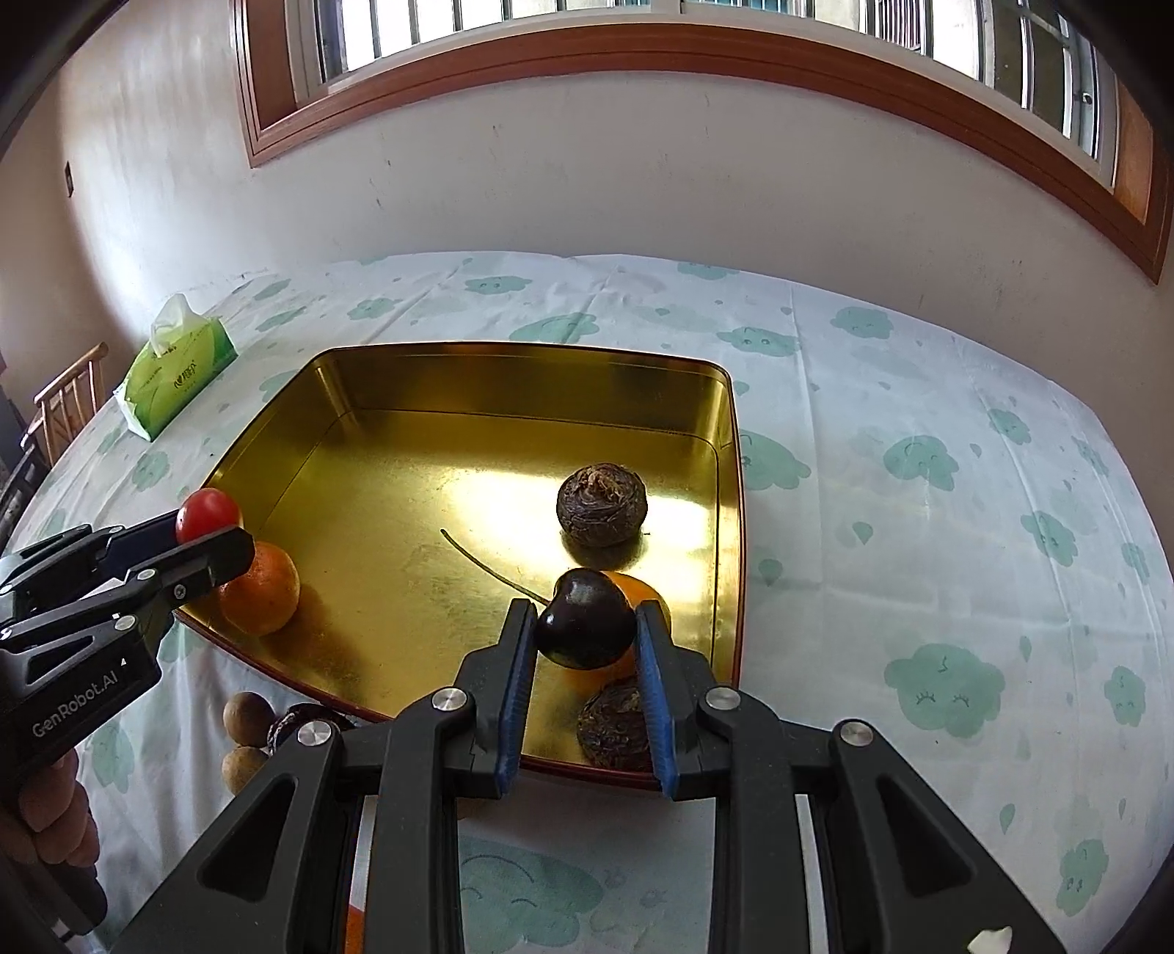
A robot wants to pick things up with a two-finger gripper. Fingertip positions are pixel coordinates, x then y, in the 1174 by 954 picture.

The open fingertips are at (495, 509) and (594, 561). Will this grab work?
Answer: No

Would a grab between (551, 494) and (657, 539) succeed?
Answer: Yes

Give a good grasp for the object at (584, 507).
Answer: [[534, 517], [670, 515]]

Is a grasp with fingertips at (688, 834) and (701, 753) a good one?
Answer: No

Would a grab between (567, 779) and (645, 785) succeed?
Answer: No

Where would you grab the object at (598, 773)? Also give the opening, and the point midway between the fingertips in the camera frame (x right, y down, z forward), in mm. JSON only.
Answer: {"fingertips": [[586, 823], [602, 740]], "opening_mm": 27, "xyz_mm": [3, 83, 114]}

